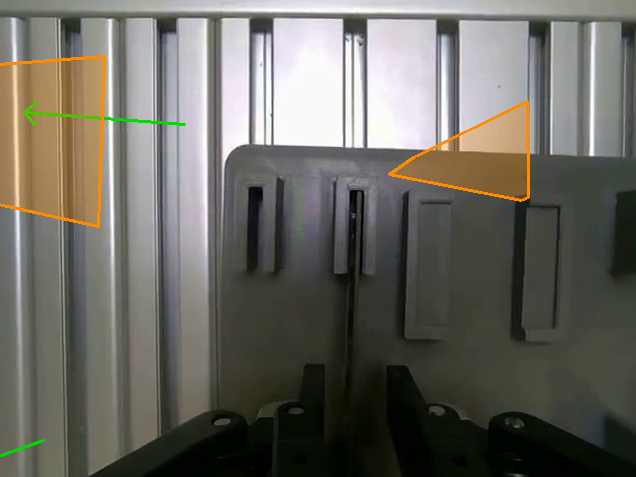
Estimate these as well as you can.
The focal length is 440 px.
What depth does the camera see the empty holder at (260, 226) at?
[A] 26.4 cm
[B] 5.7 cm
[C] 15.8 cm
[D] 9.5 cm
[C]
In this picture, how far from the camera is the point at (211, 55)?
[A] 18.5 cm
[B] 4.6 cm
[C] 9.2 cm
[A]
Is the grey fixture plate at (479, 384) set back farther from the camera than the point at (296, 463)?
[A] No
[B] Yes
[B]
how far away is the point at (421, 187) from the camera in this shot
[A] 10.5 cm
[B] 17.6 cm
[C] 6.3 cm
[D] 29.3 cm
[B]
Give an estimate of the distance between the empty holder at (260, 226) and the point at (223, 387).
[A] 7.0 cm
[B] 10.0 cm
[A]
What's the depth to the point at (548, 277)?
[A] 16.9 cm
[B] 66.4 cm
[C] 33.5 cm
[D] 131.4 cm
[A]
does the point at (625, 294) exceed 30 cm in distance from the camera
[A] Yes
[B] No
[B]
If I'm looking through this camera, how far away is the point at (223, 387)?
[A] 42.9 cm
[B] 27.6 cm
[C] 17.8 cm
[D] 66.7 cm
[C]
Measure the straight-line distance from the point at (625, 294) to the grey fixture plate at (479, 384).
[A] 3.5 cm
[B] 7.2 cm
[B]
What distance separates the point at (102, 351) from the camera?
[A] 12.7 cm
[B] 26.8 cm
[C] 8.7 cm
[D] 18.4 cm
[D]
